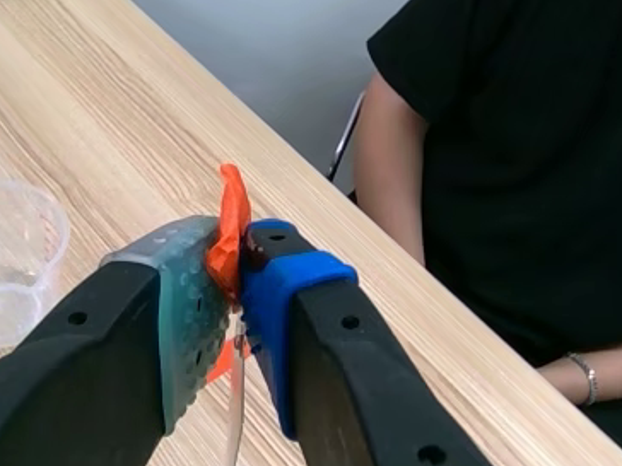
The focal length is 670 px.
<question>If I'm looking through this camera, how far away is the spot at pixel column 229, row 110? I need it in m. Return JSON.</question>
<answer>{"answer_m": 0.687}</answer>
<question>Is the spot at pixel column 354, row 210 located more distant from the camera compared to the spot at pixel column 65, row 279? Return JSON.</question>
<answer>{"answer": true}</answer>
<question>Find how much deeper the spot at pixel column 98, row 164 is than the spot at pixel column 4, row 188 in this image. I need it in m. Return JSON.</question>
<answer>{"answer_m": 0.149}</answer>
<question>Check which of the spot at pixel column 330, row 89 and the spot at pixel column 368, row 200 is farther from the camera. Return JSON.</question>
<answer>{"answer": "spot at pixel column 330, row 89"}</answer>
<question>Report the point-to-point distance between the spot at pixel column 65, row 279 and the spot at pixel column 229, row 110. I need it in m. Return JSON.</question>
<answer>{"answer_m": 0.261}</answer>
